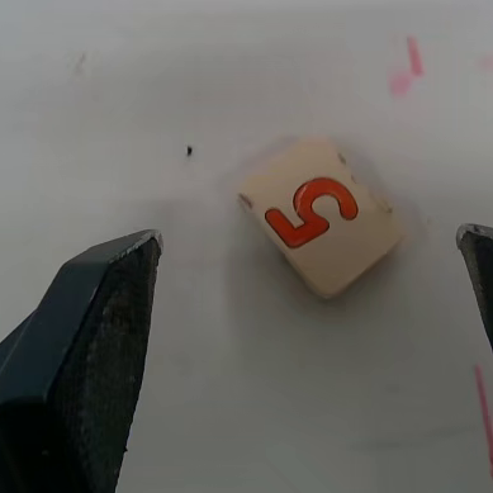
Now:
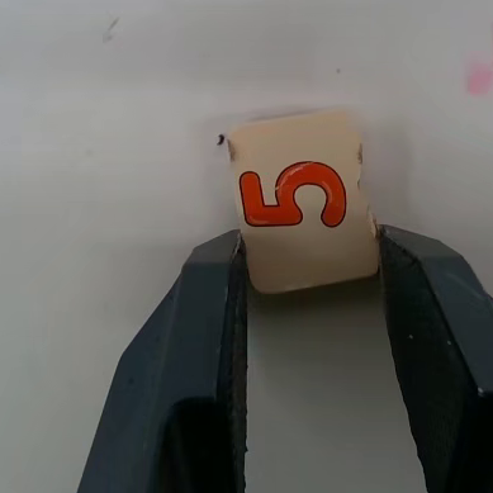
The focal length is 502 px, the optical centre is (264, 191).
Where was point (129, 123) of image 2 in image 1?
[106, 144]
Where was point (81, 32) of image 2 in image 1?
[53, 69]
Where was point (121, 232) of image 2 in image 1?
[109, 238]
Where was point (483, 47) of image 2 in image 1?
[401, 58]
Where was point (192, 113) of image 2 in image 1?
[162, 131]
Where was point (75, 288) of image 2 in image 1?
hidden
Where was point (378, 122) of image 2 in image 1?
[323, 125]
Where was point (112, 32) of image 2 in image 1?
[81, 67]
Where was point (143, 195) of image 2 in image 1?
[126, 204]
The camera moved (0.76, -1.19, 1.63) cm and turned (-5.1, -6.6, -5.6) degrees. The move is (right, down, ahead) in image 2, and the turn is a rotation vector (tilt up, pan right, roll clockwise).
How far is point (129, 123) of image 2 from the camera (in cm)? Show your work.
In image 1: (106, 144)
Lens distortion: small
Corrected for the turn = (106, 144) rotated by (5.1, 6.6, 5.6) degrees = (173, 88)
Parallax in x = 173 - 129 = 44 px
Pixels from centre = 173 - 264 = -91 px
Depth = (focal length * move right - pixels from centre * move ahead) / parallax = (502 * 0.76 - (-91) * 1.63) / 44 = (381.52 - (-148.33)) / 44 = 529.85 / 44 = 12.0 cm
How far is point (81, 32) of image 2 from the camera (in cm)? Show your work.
In image 1: (53, 69)
Lens distortion: small
Corrected for the turn = (53, 69) rotated by (5.1, 6.6, 5.6) degrees = (128, 9)
Parallax in x = 128 - 81 = 47 px
Pixels from centre = 128 - 264 = -136 px
Depth = (focal length * move right - pixels from centre * move ahead) / parallax = (502 * 0.76 - (-136) * 1.63) / 47 = (381.52 - (-221.68)) / 47 = 603.2 / 47 = 12.8 cm
